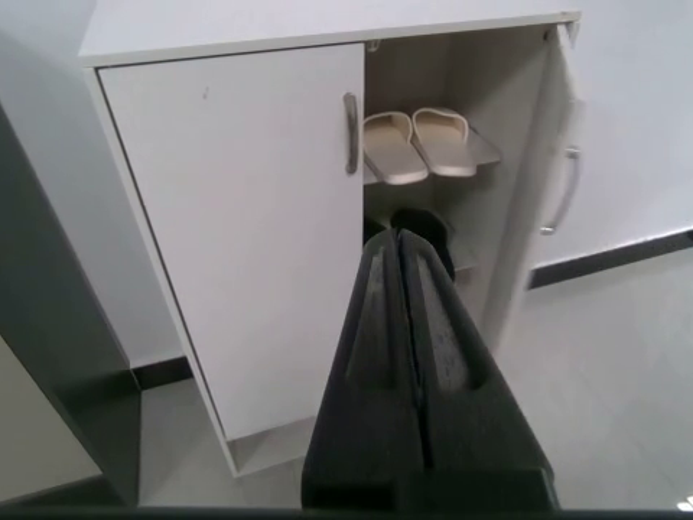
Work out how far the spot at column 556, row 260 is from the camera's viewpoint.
Roughly 1188 millimetres
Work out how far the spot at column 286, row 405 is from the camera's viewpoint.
Roughly 716 millimetres
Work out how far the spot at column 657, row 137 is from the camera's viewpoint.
Roughly 1035 millimetres
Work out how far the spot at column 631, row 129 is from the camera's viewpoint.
Roughly 998 millimetres
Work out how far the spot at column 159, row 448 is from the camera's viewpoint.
Roughly 880 millimetres
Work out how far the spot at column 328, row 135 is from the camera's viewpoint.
Roughly 466 millimetres
